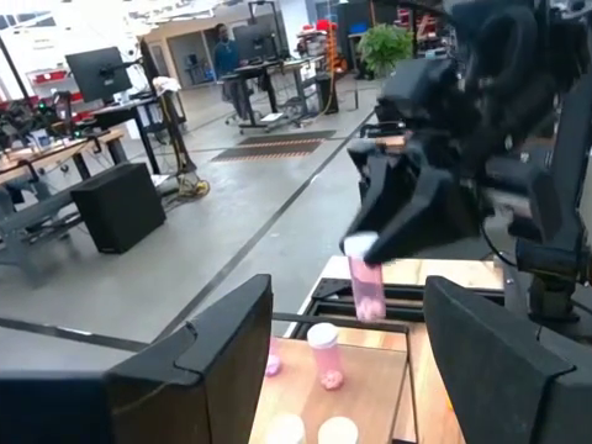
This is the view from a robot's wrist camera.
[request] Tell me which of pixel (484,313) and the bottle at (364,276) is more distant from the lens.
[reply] The bottle at (364,276).
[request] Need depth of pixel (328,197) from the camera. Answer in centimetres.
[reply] 319.0 cm.
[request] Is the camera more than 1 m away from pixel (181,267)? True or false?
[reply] True.
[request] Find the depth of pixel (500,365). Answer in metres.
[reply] 0.070 m.
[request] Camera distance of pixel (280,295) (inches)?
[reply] 86.4 in.
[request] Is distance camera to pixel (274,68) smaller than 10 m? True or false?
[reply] True.
